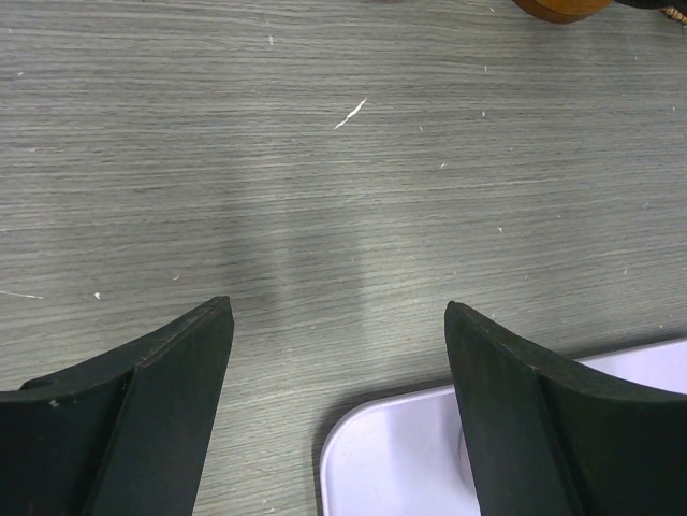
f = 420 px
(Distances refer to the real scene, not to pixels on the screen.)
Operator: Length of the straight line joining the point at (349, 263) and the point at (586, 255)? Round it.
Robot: 16cm.
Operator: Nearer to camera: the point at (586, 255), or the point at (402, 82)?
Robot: The point at (402, 82).
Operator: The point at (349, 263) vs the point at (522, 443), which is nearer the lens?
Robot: The point at (522, 443).
